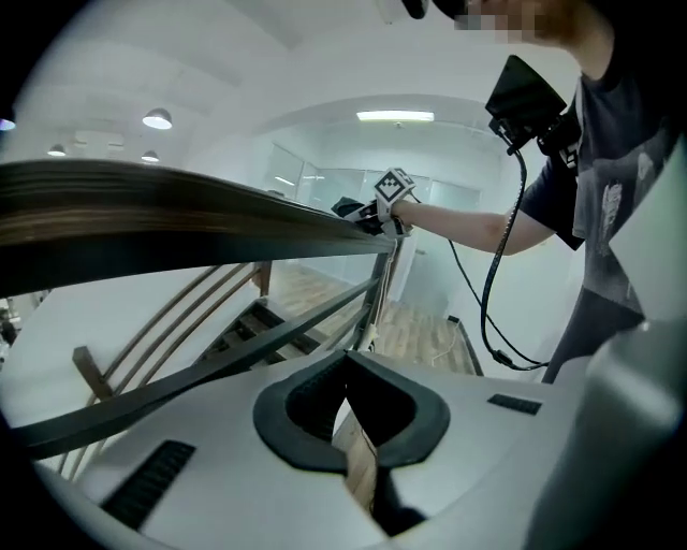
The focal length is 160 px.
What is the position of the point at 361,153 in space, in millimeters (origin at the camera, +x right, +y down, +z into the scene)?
(326, -2440, 2802)

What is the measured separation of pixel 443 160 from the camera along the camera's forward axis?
2.194 meters

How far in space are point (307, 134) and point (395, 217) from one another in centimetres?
363.7

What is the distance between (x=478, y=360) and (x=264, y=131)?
12.781 ft

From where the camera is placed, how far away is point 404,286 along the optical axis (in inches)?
113.36

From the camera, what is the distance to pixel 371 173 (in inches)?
110.57

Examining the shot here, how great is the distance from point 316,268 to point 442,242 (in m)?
2.655

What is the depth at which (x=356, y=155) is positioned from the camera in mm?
2852

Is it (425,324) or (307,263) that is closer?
(425,324)

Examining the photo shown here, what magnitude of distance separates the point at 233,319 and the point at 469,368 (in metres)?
2.665

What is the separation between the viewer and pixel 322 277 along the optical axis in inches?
130.09

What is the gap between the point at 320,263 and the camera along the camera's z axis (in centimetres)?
362.7

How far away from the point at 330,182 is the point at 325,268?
1899mm

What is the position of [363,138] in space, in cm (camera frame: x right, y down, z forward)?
(37.2, -276.7, 270.3)

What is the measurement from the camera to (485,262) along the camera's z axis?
2.019 m

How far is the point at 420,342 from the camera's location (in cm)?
174.2

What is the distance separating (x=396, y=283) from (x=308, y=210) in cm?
291.4

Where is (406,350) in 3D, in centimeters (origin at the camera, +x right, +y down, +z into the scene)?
(64.1, 80.0, 154.4)

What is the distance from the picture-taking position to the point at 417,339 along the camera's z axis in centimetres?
177.3

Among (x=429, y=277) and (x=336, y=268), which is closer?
(x=429, y=277)

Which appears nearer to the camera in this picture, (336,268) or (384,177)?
(384,177)

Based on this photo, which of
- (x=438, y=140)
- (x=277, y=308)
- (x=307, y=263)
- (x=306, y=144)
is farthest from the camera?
(x=307, y=263)

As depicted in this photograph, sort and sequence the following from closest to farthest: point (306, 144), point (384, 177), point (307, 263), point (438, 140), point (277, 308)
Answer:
point (384, 177) → point (277, 308) → point (438, 140) → point (306, 144) → point (307, 263)
